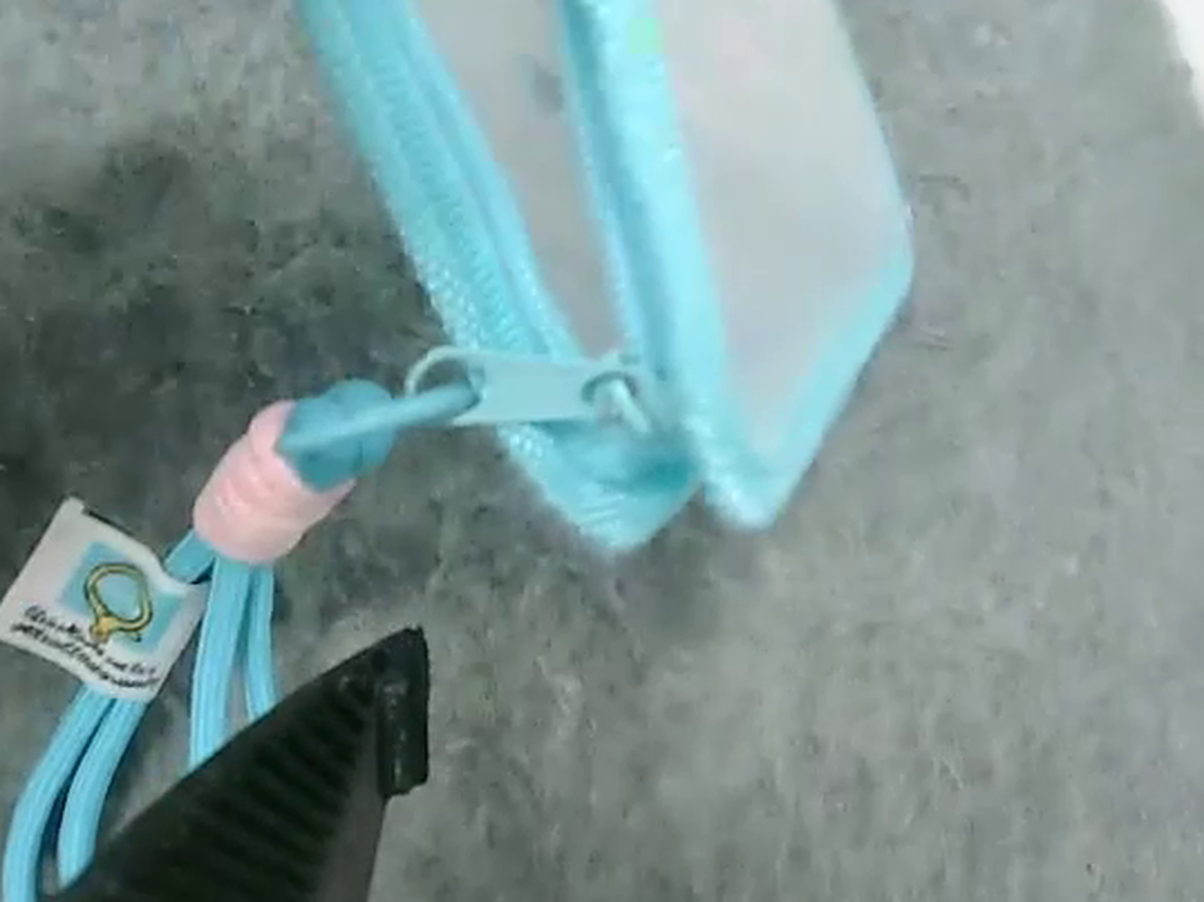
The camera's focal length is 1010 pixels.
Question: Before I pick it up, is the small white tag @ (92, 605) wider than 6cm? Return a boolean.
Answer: False

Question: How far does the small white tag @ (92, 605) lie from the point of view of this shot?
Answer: About 0.183m

